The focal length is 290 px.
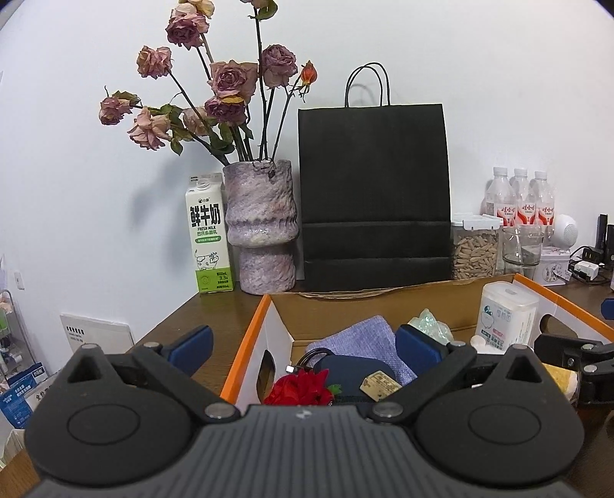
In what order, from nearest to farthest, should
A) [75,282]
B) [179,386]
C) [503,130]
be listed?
[179,386] < [503,130] < [75,282]

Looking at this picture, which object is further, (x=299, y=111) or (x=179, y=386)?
(x=299, y=111)

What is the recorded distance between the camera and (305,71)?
0.329 m

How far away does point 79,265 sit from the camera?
732mm

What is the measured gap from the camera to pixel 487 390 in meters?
0.058

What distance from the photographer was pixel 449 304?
1.054ft

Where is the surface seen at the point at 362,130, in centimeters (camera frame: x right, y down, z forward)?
(9.7, -21.0, 43.9)

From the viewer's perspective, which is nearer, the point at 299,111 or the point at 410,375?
the point at 410,375

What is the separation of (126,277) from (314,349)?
662 mm

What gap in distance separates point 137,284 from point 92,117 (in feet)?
1.744

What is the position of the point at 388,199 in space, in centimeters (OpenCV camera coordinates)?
(13.7, -9.5, 45.3)

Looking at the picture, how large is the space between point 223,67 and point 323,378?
41.0cm

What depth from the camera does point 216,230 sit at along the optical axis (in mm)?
527

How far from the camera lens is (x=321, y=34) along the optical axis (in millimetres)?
482

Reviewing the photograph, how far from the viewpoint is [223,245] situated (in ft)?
1.752

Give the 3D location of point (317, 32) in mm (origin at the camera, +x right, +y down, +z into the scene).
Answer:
(27, -486, 482)

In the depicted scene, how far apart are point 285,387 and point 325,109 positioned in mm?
432

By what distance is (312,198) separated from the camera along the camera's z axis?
47.2cm

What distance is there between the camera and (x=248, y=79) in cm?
35.9

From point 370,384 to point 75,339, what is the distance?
115.0 cm

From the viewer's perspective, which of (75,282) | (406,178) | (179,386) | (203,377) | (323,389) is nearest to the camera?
(179,386)

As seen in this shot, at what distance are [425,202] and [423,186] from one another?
0.026 meters

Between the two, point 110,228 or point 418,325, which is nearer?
point 418,325
